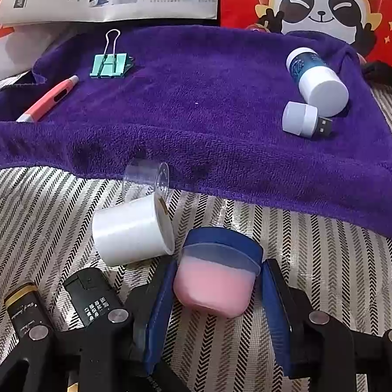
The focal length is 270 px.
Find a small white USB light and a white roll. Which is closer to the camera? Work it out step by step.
Small white USB light: at (303, 118), depth ~ 17.0 cm
White roll: at (131, 233), depth ~ 10.7 cm
Comparison: 10.7 < 17.0
Closer to the camera: white roll
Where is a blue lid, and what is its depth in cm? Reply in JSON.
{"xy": [223, 238], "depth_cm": 11.4}
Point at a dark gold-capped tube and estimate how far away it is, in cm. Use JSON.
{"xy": [25, 309], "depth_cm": 9.6}
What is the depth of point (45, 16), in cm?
20.5
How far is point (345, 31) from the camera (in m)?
0.239
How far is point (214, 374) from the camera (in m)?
0.095
